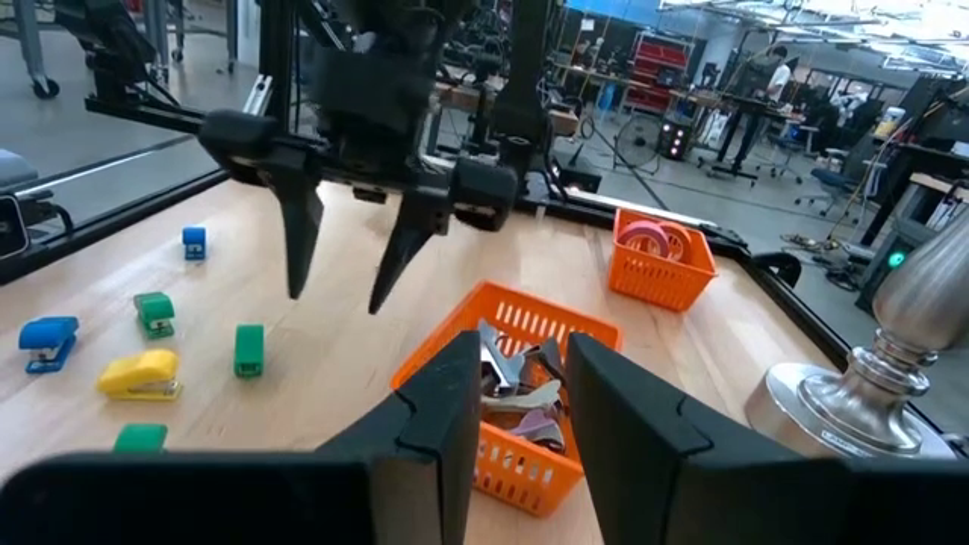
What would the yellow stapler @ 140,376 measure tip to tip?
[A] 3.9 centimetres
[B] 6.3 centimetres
[A]
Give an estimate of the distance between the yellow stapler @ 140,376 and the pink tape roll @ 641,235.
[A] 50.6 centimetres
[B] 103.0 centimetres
[A]
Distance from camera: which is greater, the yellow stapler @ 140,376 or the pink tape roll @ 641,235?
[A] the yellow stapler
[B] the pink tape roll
[B]
